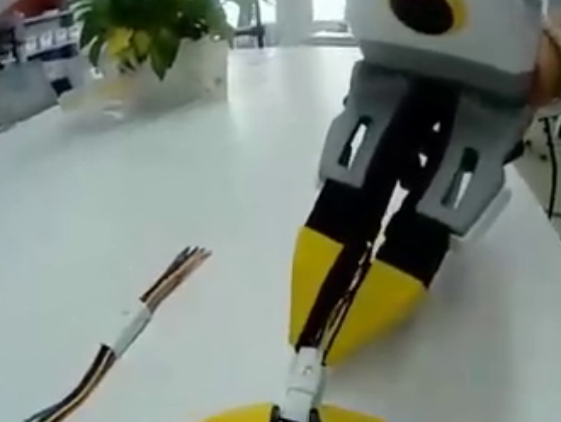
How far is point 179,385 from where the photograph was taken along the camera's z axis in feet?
0.486

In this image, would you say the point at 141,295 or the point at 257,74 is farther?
the point at 257,74

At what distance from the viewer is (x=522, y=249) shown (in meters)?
0.213

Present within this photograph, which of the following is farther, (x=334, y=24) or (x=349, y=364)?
(x=334, y=24)

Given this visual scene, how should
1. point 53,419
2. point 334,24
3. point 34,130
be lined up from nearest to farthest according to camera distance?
1. point 53,419
2. point 34,130
3. point 334,24

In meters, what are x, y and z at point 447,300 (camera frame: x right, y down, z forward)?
(0.094, 0.049, 0.181)

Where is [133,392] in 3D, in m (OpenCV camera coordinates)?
(-0.071, 0.084, 0.144)

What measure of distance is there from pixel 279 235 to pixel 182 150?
0.742 feet

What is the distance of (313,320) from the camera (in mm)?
141

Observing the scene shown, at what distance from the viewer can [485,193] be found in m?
0.119

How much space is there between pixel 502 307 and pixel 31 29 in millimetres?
5980

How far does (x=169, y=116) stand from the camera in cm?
58.8

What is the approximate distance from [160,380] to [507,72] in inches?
7.66

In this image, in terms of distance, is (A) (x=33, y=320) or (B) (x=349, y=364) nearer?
(B) (x=349, y=364)

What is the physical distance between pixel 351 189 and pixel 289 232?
0.111m

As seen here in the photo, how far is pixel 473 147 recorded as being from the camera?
126mm

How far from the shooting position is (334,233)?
142 millimetres

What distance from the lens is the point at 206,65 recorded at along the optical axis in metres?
0.621

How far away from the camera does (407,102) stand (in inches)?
5.76

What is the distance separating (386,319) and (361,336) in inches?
0.47

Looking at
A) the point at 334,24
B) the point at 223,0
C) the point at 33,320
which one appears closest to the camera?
the point at 33,320

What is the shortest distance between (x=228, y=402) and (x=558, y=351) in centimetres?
17.0

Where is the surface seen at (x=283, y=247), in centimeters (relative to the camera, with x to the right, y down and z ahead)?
(0.2, 2.4, 23.6)
